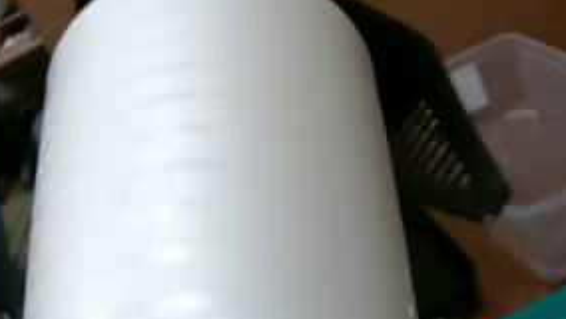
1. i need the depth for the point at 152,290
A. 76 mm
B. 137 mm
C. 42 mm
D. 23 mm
A
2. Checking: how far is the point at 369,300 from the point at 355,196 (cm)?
1.5 cm.
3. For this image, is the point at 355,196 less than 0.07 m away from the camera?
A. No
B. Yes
A
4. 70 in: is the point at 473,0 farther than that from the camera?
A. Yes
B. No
B
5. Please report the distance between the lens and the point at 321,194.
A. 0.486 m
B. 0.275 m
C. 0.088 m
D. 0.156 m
C
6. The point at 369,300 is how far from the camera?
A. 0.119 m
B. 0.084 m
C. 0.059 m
B
